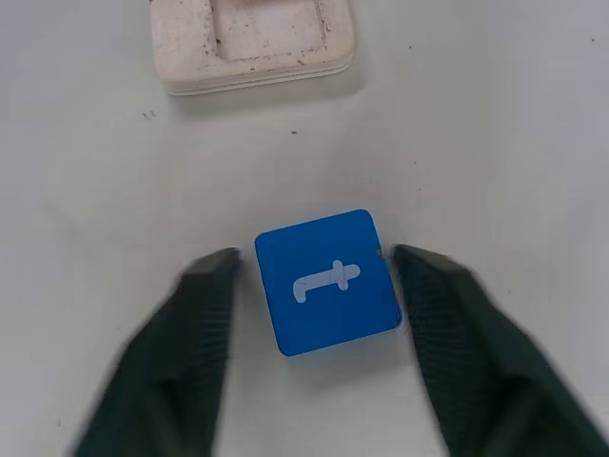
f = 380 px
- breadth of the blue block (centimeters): 3.3
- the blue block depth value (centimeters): 10.1
